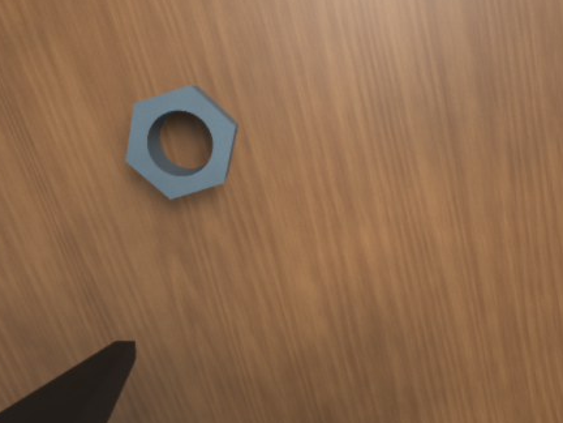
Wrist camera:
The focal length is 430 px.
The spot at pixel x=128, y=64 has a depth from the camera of 147mm.
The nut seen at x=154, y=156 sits 142mm from the camera.
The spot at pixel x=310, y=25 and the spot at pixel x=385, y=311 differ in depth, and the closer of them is the spot at pixel x=310, y=25.
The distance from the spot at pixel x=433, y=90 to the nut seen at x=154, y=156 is 99mm.
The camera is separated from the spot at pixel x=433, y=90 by 152mm.
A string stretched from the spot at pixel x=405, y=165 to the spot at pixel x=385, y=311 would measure 58mm.
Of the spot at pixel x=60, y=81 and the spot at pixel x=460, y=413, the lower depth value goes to the spot at pixel x=60, y=81.
